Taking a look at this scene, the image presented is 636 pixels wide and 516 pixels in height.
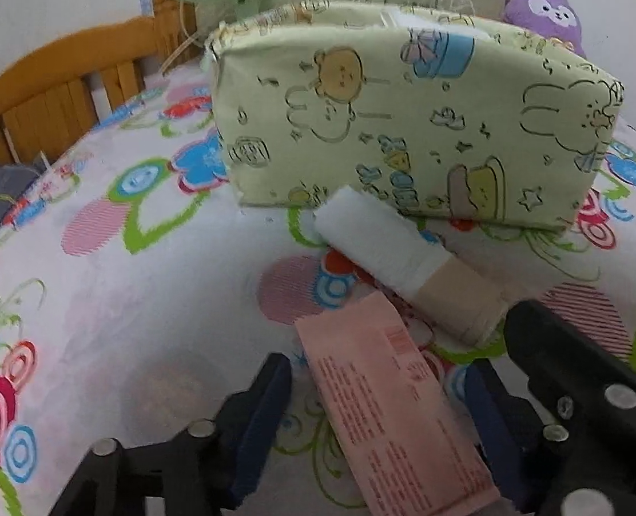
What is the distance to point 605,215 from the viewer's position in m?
0.181

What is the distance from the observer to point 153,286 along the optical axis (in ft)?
0.531

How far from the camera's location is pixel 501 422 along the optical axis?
0.212 feet

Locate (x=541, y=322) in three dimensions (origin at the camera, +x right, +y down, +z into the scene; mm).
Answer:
(54, 16, 73)

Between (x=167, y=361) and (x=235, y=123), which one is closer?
(x=167, y=361)

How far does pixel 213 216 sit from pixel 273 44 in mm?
103

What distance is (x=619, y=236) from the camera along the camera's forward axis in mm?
166

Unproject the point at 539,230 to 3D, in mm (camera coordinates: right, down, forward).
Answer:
(127, -17, 174)

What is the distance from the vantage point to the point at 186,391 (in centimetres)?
12.3

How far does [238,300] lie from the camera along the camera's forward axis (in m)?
0.152

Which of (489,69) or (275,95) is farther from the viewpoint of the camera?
(275,95)

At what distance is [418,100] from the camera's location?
0.133 meters

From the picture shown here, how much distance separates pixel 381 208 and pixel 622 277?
0.475 ft

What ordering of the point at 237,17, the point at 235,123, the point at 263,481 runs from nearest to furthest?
the point at 263,481
the point at 235,123
the point at 237,17

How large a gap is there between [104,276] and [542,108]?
23.2 cm

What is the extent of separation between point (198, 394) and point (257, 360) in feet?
0.089

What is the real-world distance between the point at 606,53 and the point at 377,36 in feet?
2.276

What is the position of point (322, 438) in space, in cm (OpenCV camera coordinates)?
(0.0, 6.1, 10.8)

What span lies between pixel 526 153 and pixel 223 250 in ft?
0.510

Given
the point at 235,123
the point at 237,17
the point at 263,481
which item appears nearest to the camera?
the point at 263,481

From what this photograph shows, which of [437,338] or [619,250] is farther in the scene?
[619,250]

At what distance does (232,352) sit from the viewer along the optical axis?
0.134 metres

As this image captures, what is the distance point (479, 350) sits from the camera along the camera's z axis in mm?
126
